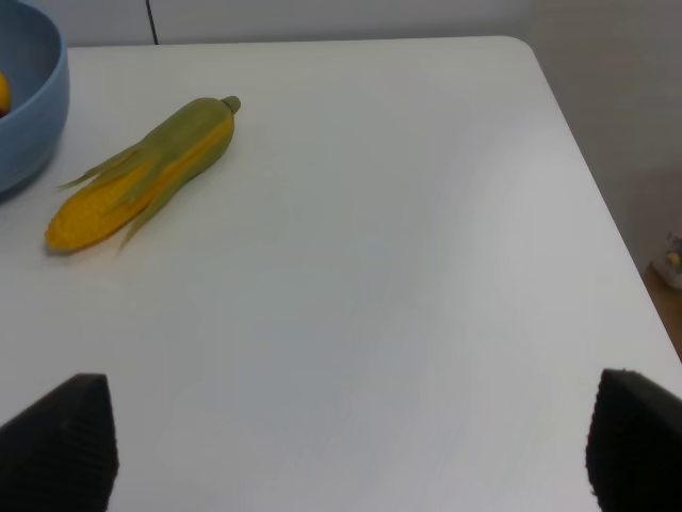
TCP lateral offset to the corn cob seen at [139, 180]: 152 mm to the left
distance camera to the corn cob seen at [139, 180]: 481 mm
